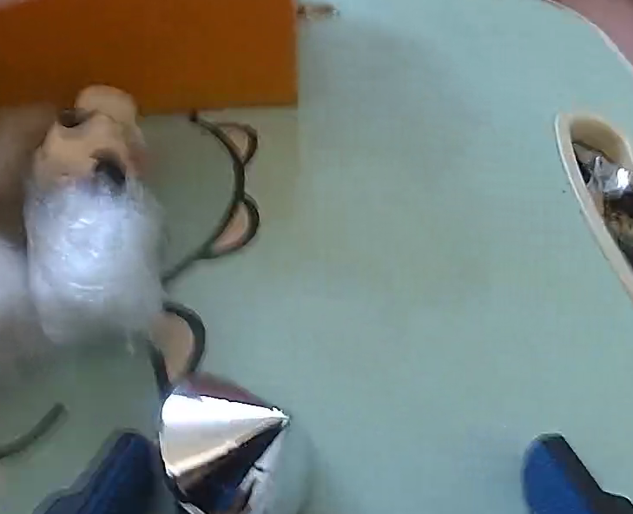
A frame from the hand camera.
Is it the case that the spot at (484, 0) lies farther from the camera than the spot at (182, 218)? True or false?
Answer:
True
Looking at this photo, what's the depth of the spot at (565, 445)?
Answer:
Roughly 9.6 cm
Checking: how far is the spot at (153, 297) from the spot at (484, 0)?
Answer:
Roughly 25.7 cm
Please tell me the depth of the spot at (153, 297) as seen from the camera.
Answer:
Roughly 12.1 cm
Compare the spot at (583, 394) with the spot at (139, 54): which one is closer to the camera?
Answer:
The spot at (583, 394)
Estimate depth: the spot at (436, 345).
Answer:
Roughly 13.4 cm
